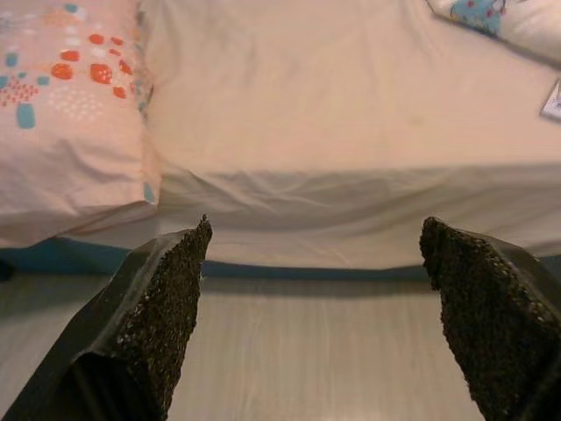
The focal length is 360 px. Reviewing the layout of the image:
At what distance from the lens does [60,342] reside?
2.43 inches

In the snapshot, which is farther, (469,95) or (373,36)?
(373,36)

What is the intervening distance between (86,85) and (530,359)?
0.630 m

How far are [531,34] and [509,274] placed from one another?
852 millimetres

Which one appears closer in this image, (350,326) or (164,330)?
(164,330)

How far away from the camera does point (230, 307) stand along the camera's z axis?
0.866m

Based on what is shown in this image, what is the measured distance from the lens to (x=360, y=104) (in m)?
0.686

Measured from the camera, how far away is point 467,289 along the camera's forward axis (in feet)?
0.268

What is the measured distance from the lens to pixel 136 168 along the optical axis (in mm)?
528

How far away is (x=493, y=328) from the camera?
0.234 ft

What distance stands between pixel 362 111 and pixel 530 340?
0.653m

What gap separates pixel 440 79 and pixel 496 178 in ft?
0.834

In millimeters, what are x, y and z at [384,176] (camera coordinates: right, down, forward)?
(171, -50, 587)

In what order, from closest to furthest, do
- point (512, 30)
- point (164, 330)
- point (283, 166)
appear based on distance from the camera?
point (164, 330)
point (283, 166)
point (512, 30)

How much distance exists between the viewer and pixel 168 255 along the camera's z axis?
7.8 cm

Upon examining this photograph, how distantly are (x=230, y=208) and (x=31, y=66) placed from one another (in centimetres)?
38.1

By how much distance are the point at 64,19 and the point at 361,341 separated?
0.875 metres

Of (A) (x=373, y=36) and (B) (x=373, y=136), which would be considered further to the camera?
(A) (x=373, y=36)

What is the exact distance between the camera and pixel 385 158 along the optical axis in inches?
23.51

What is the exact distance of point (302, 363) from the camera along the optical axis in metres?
0.774

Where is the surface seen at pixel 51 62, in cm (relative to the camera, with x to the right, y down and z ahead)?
(-36.2, -22.8, 55.9)

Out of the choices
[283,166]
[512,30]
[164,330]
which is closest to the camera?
[164,330]

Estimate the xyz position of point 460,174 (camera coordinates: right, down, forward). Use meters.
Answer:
(0.291, -0.053, 0.572)
